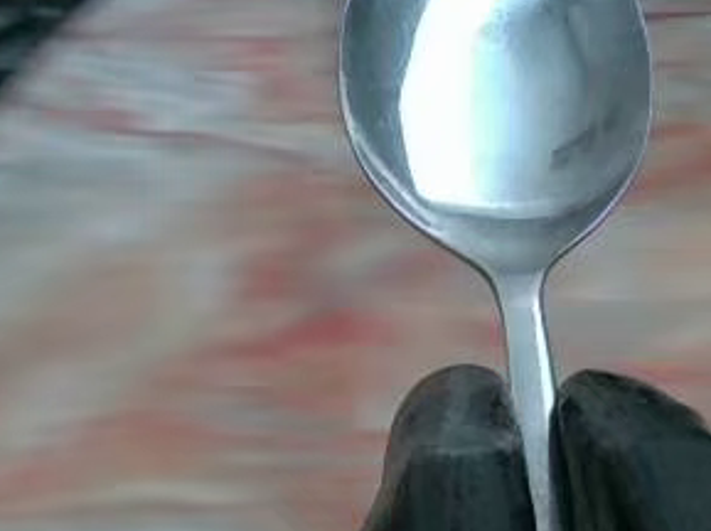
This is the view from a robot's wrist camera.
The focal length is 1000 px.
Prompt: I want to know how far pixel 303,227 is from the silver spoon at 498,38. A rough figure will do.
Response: 9 inches.

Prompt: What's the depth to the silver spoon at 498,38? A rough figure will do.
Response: 5 inches.

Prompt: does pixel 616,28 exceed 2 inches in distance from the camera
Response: Yes.

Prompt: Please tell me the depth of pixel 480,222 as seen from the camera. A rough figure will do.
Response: 5 inches.

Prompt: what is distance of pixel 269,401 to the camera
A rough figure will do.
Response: 10 inches.

